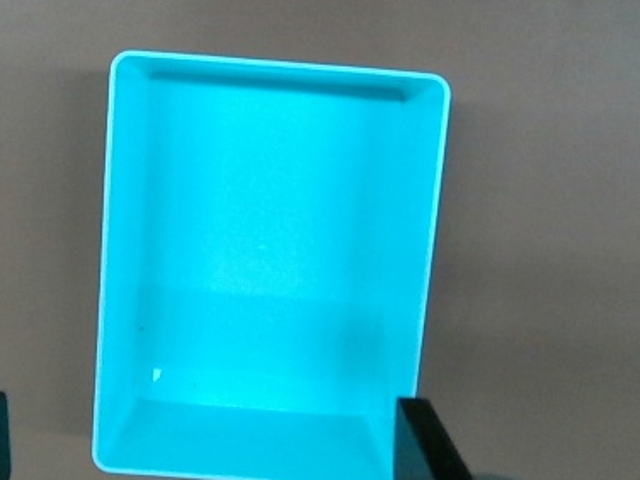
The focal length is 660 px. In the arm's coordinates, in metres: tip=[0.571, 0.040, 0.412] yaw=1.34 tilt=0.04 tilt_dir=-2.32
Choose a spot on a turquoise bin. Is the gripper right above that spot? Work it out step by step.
Turquoise bin: pixel (271, 193)
Spot straight below the gripper: (250, 193)
Offset right in the image ~ 0.017 m
Offset up in the image ~ 0.000 m
Image right, in the arm's axes = (cos(yaw), sin(yaw)) = (cos(1.34), sin(1.34)) = (0.229, 0.973)
Image up, in the arm's axes = (-sin(yaw), cos(yaw)) = (-0.973, 0.229)
Move = offset right * image right + offset up * image up = 0.017 * (0.229, 0.973) + 0.000 * (-0.973, 0.229) = (0.004, 0.017) m
Target = tip + move = (0.571, 0.040) + (0.004, 0.017) = (0.575, 0.057) m
Length of the move = sqrt(0.004**2 + 0.017**2) = 0.017 m
Lined up (within 0.02 m)? 0.017 < 0.02, so yes
